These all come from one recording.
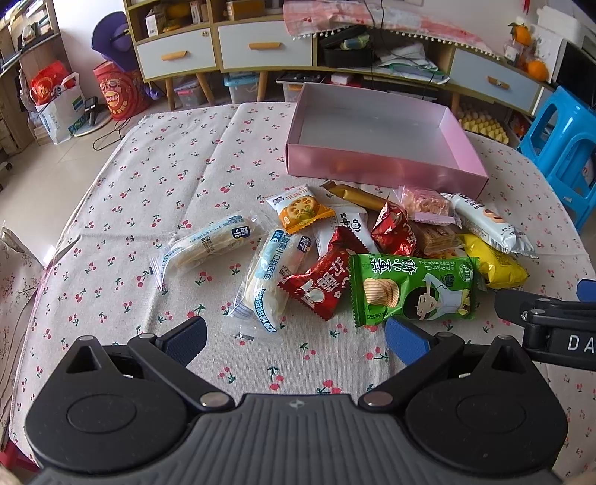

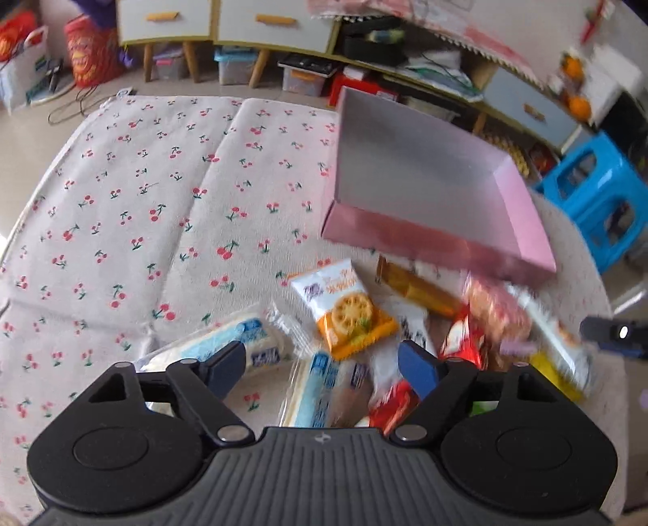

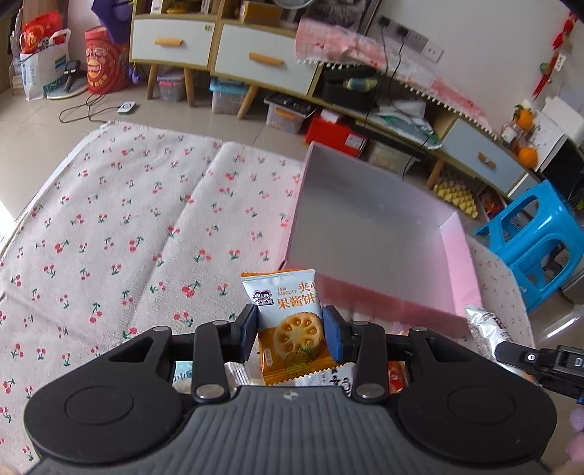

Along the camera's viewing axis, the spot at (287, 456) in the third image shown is 4.0 centimetres out.
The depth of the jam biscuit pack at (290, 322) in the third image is 14.0 centimetres.
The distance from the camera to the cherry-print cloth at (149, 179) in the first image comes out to 32.9 centimetres.
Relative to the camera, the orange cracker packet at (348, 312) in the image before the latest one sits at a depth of 19.1 centimetres.
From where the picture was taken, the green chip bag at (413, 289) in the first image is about 18.9 centimetres away.
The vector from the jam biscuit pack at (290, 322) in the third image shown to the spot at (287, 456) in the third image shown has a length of 10.0 centimetres.
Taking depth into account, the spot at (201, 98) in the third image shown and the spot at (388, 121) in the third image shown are 76.0 centimetres apart.
